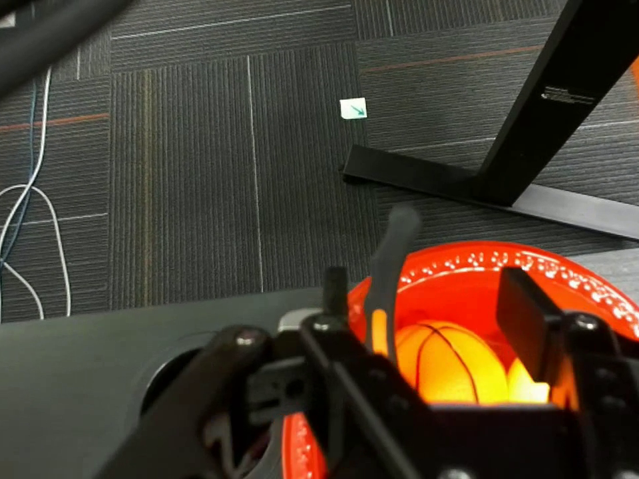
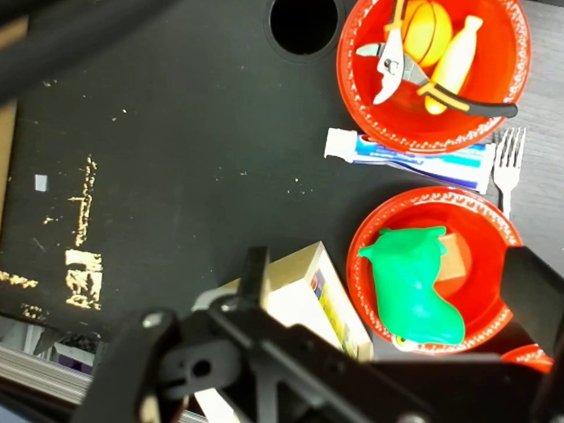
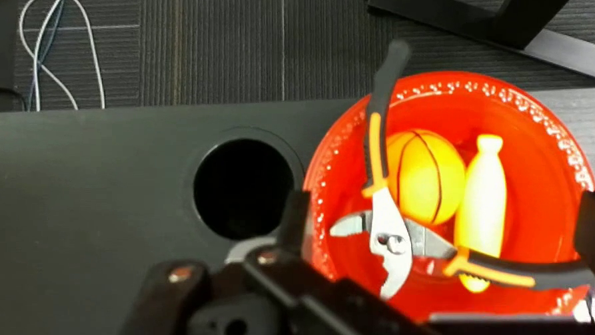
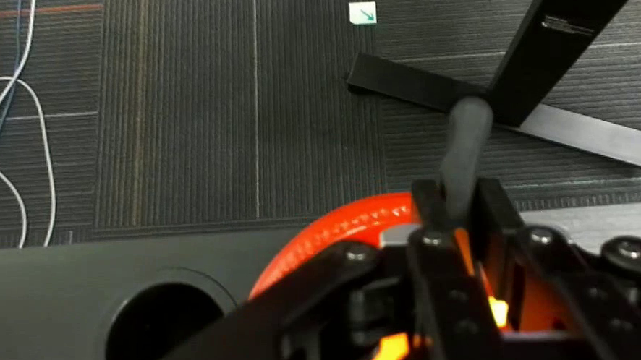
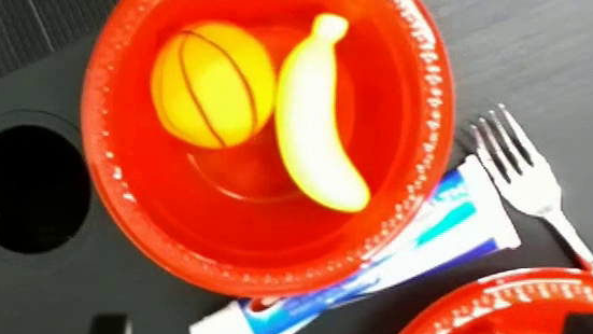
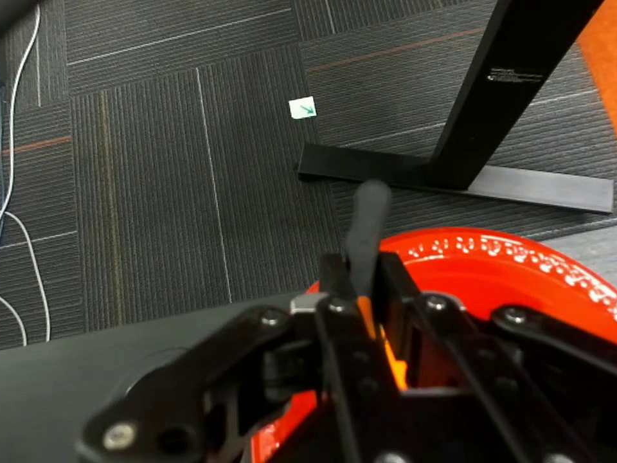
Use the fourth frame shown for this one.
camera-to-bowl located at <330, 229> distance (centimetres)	26.8
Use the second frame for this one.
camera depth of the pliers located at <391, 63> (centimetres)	39.6
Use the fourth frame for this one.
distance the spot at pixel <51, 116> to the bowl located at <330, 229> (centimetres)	106.3
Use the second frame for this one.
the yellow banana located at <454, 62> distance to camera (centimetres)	39.4
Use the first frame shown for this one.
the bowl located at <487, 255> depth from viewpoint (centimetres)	21.5
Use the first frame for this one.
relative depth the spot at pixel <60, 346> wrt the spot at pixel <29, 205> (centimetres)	-84.4
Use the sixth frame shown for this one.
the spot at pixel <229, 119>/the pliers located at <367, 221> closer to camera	pliers located at <367, 221>
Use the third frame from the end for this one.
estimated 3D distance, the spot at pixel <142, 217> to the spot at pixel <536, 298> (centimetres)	106.3
